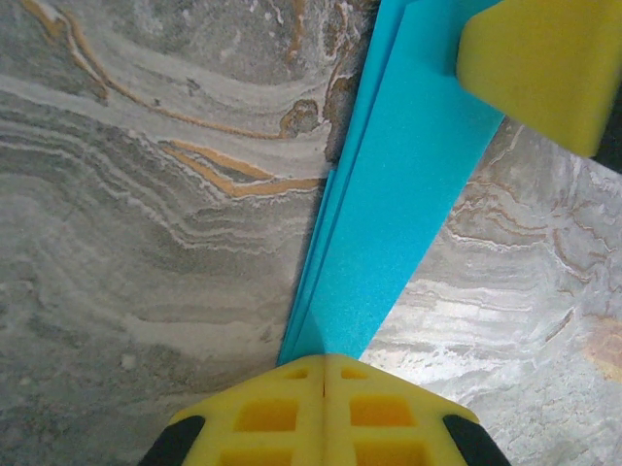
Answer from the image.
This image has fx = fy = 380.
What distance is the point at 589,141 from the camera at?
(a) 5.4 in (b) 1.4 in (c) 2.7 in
(c) 2.7 in
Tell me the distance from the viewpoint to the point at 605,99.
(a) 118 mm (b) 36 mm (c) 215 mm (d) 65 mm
(d) 65 mm
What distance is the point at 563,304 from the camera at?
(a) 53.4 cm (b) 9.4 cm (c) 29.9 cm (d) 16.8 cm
(d) 16.8 cm
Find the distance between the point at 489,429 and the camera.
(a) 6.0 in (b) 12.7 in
(a) 6.0 in
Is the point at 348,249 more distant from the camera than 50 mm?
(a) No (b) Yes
(b) Yes
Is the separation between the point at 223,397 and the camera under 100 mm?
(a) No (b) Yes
(b) Yes
